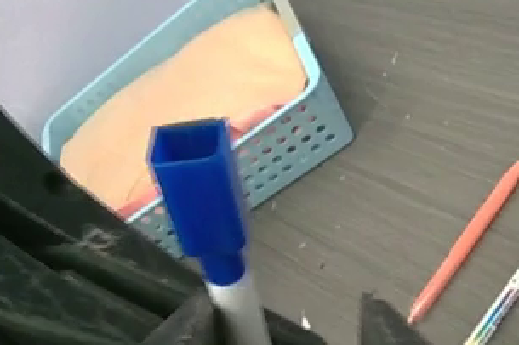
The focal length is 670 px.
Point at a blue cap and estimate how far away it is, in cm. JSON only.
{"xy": [193, 160], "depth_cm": 11.8}
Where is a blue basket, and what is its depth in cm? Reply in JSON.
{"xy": [307, 131], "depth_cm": 53.7}
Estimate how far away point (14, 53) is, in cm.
67.4
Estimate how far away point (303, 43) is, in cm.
52.5
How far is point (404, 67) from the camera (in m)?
0.572
